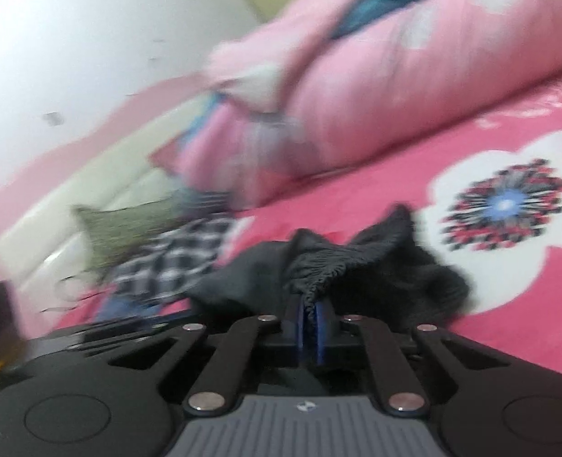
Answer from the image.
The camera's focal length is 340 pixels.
<question>Can you estimate how far the spot at pixel <179, 67> is from the spot at pixel <64, 216>? Use cm.</question>
<answer>Best guess: 98 cm.</answer>
<question>Please report the distance between the lens and the spot at pixel <533, 213>. Use cm.</question>
<answer>24 cm.</answer>
<question>Which sits further from the lens, the spot at pixel <269, 362> or the spot at pixel <177, 135>?</question>
<answer>The spot at pixel <177, 135>, it's more distant.</answer>
<question>How far away does the spot at pixel <64, 216> sit from the point where this was shot? Use cm.</question>
<answer>Depth: 113 cm.</answer>
<question>Which is closest to the camera between the spot at pixel <459, 225> and the spot at pixel <244, 388>?</question>
<answer>That's the spot at pixel <244, 388>.</answer>
<question>how far apart the spot at pixel <269, 362> and the spot at pixel <177, 135>
Use cm.</question>
<answer>About 152 cm.</answer>
